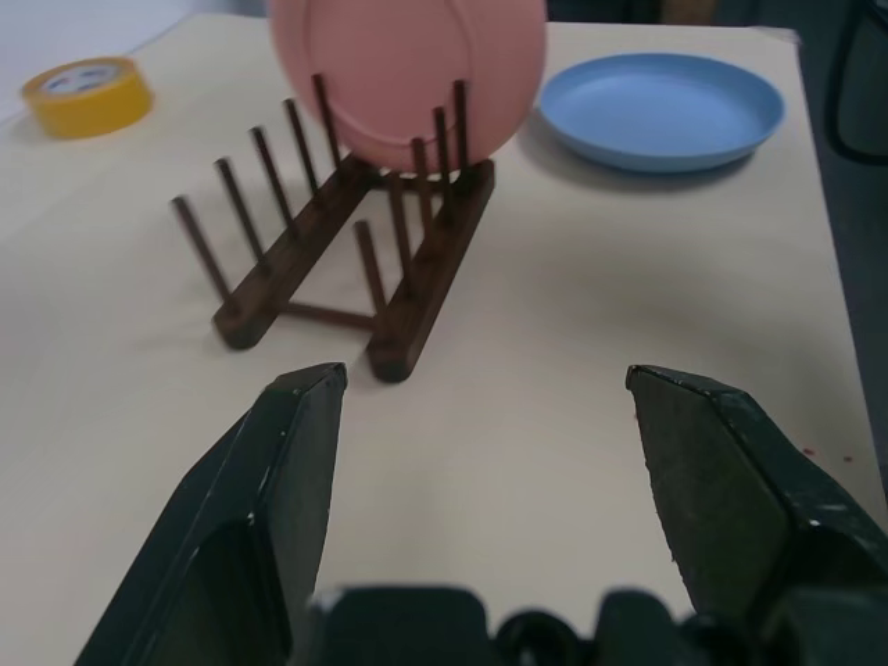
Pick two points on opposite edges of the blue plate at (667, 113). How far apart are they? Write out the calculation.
Real size ≈ 18.6 cm
Edges: (539, 113), (783, 113)
Size in pixels = 783 − 539 = 244 px
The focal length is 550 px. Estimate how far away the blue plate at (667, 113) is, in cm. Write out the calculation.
Distance = focal length × real size ÷ size in pixels = 550 × 18.6 ÷ 244 = 41.9 cm
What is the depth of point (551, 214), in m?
0.383
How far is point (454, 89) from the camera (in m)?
0.328
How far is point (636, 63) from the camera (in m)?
0.498
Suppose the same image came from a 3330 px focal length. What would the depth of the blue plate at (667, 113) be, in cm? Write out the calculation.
Distance = focal length × real size ÷ size in pixels = 3330 × 18.6 ÷ 244 = 253.8 cm
